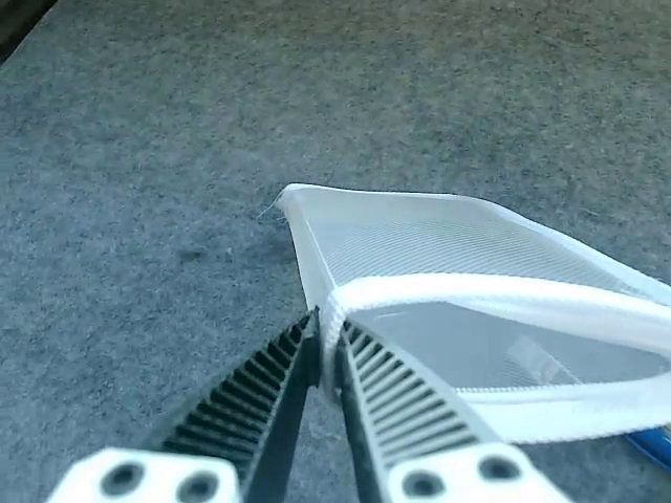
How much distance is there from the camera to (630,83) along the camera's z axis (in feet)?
1.167

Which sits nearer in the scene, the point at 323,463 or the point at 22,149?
the point at 323,463

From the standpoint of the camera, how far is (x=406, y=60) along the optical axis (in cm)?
39.0

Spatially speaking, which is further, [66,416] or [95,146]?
[95,146]

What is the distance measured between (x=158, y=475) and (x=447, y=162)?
305mm

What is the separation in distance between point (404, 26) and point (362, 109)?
0.096m

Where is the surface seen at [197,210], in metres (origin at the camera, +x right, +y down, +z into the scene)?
(-0.101, -0.031, 0.346)

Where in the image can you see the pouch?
(440, 240)

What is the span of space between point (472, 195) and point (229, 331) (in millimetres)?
187

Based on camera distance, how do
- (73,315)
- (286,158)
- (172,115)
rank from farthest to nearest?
(172,115), (286,158), (73,315)

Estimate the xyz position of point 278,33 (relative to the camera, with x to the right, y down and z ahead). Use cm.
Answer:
(-5.1, -19.5, 42.1)

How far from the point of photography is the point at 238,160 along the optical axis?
0.362 metres

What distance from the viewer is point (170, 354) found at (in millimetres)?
299

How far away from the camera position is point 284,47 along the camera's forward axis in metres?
0.412

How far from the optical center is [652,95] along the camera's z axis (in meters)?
0.349

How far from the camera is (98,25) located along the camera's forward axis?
0.453 meters

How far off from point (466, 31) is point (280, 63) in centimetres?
15.7

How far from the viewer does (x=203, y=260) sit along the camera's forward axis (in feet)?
1.072
